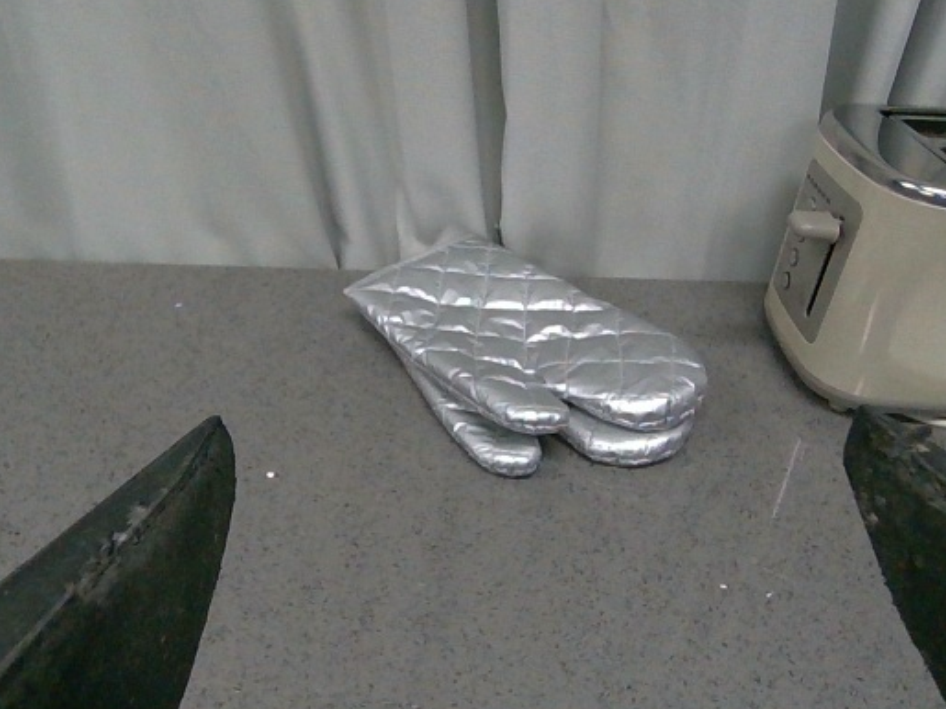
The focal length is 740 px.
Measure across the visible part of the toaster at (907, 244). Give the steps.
Real size ≈ 23.5 cm
Edges: (907, 109), (907, 414)
Apparent size = 414 - 109 = 305 px
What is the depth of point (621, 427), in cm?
49.2
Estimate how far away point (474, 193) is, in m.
0.66
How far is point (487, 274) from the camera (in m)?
0.62
